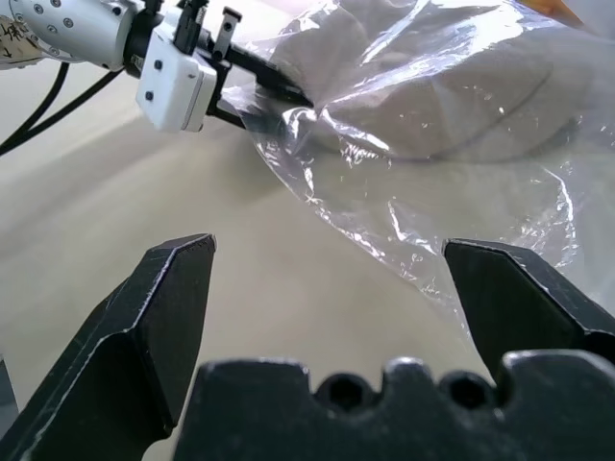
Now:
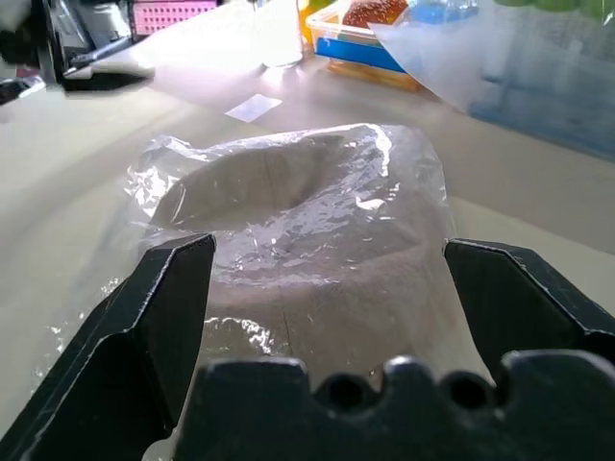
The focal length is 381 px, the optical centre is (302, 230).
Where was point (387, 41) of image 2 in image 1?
out of view
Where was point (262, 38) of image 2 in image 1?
out of view
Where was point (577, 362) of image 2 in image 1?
on the gripper
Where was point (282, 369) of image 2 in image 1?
on the gripper
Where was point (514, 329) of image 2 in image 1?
on the gripper
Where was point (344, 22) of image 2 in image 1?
out of view
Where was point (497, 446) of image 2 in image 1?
on the gripper
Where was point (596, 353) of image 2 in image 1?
on the gripper
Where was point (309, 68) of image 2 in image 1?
out of view
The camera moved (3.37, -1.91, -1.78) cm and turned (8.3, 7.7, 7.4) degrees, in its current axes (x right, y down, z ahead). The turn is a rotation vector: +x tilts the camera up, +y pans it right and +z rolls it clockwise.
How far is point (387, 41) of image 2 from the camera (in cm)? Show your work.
Match in image 1: out of view, so can't triangulate
Depth by eye ≈ 31.8 cm
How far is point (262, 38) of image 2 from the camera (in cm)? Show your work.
Match in image 1: out of view, so can't triangulate
Depth by eye ≈ 47.0 cm
